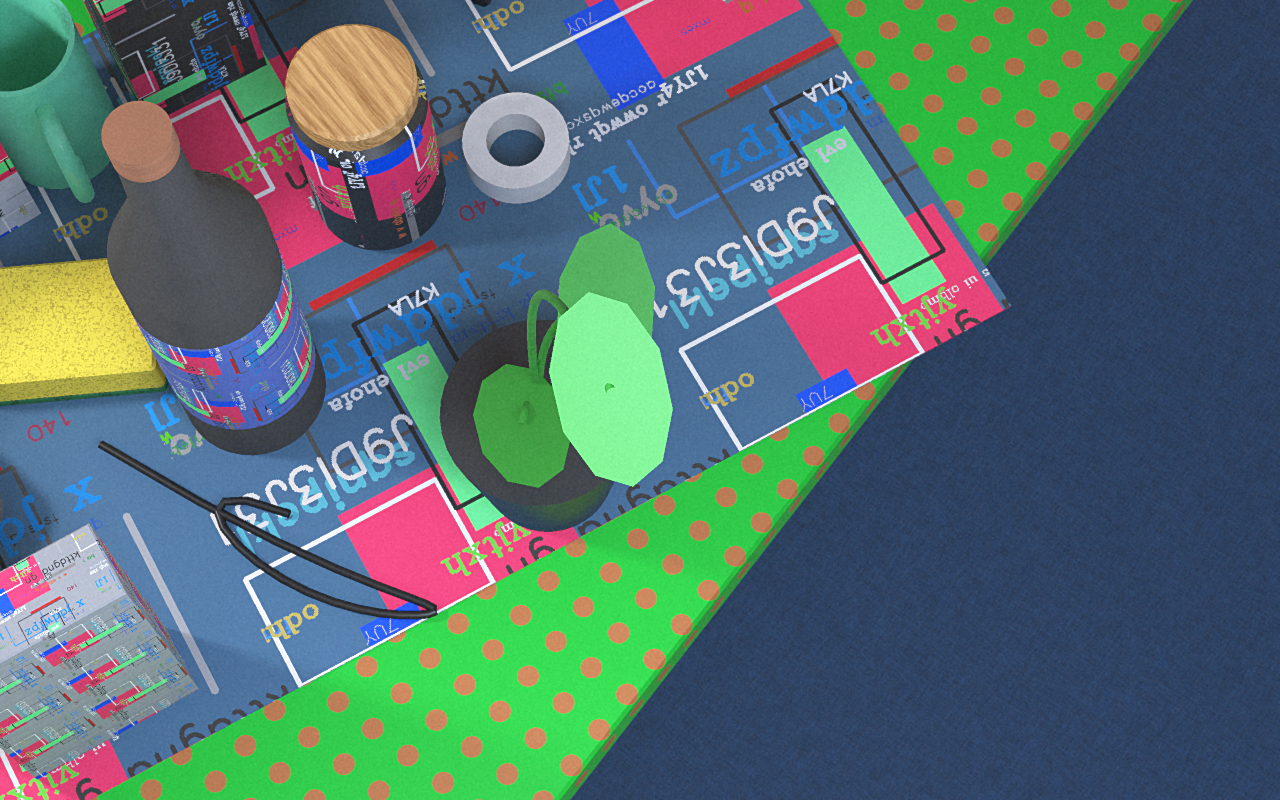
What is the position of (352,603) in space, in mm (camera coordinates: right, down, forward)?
(-148, 104, 1291)

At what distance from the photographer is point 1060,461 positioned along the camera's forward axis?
2.206 m

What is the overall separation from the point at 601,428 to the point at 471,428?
0.296m

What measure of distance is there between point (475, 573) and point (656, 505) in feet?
0.330

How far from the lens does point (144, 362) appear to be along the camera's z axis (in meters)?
1.308

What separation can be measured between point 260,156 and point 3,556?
0.260 meters

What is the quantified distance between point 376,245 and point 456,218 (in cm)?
4.8

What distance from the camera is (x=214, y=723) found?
127.5 centimetres

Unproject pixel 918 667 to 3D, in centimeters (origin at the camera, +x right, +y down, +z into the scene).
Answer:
(23.7, 22.8, 214.4)

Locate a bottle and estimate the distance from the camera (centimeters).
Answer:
(209, 291), 114.2 centimeters

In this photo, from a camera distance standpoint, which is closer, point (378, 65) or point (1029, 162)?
point (378, 65)

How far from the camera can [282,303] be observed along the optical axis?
1.205 m

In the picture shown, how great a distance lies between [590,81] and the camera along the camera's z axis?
1399mm

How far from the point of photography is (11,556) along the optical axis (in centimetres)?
130.8

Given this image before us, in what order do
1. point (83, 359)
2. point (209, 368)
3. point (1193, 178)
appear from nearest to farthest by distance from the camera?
1. point (209, 368)
2. point (83, 359)
3. point (1193, 178)

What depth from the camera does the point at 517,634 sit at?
4.227ft

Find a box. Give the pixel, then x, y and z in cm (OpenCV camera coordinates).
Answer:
(78, 654), at (-25.6, 11.6, 114.9)

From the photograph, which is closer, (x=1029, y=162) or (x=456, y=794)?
(x=456, y=794)

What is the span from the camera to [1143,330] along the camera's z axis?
2248 mm
